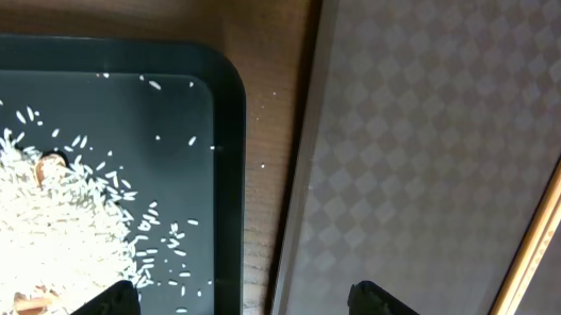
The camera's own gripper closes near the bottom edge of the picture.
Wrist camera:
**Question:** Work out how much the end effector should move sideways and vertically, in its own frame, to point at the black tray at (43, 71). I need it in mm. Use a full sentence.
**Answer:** Aligning the claw with the black tray at (43, 71) in the end effector's frame takes 98 mm to the left and 44 mm up.

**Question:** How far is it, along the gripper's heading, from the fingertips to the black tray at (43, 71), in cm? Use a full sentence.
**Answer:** Measured along the approach axis, the fingertips are short of the black tray at (43, 71) by 10.4 cm.

